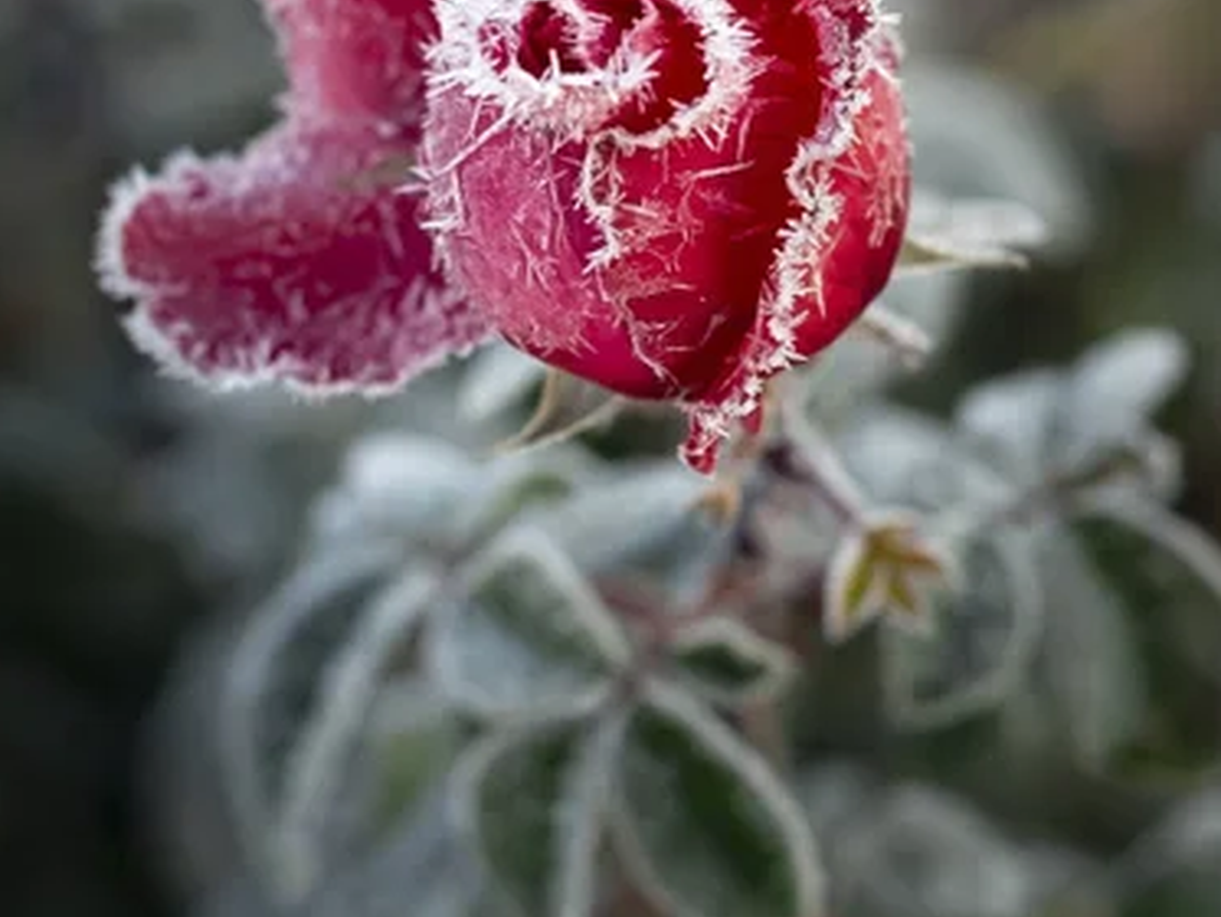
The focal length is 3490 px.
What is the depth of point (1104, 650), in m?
0.290
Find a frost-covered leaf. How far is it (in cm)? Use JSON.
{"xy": [312, 702], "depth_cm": 29.3}
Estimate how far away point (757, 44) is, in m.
0.215
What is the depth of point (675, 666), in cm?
27.3
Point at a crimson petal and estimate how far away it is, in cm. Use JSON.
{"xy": [286, 266], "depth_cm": 24.8}
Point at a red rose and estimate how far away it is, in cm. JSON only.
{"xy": [535, 126], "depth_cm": 21.0}
